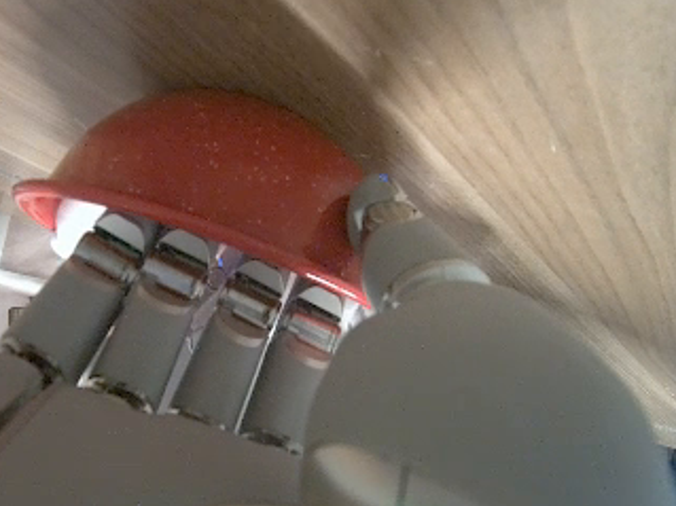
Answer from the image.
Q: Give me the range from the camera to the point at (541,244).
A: 0.213 metres
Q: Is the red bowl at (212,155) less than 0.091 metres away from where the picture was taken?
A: no
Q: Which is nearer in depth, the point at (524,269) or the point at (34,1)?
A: the point at (34,1)
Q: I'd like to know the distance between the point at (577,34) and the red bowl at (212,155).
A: 0.082 metres
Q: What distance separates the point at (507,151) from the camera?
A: 0.156 metres
